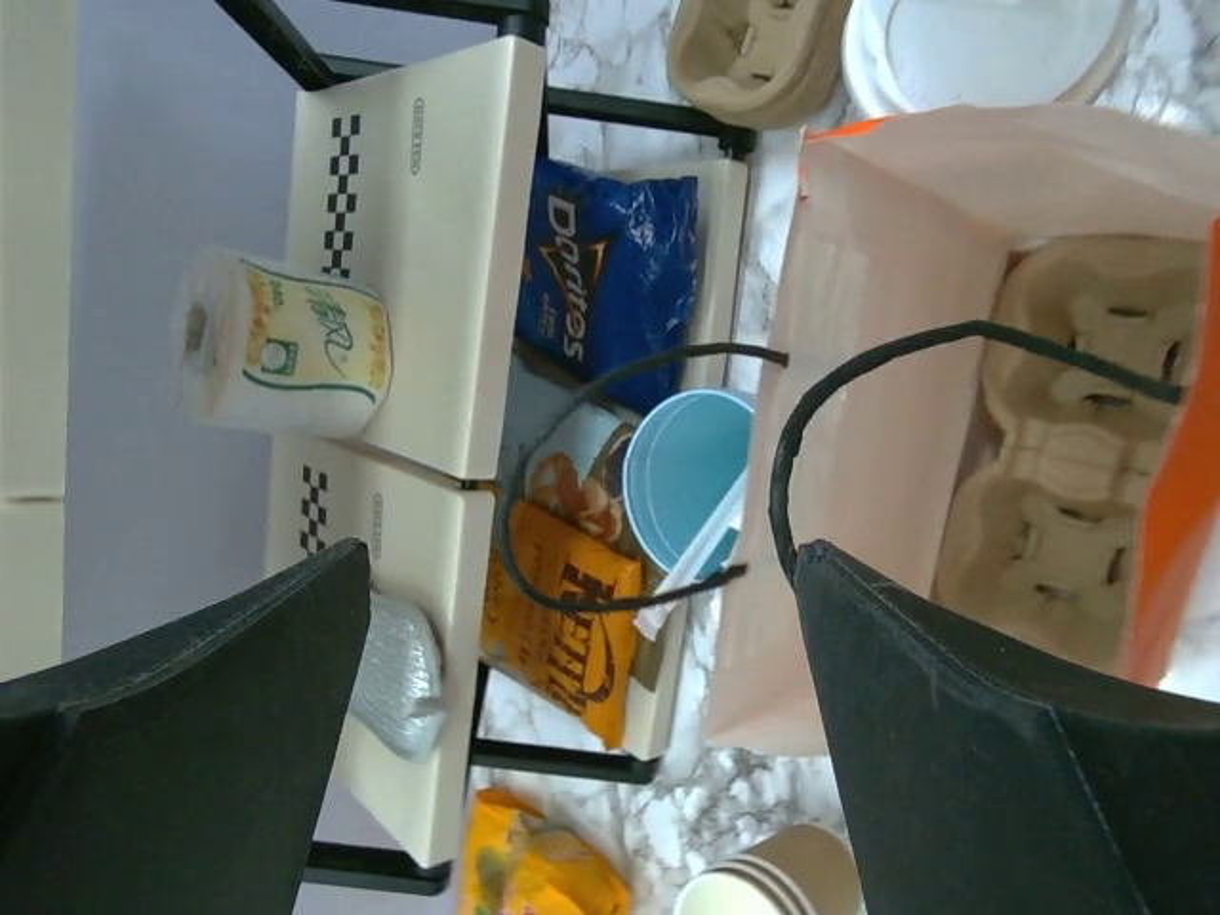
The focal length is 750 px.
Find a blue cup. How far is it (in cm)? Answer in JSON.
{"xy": [689, 448], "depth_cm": 45.3}
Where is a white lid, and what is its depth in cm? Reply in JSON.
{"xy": [955, 52], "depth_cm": 24.6}
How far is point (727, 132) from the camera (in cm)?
53.2
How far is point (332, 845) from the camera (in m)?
0.466
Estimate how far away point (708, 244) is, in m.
0.534
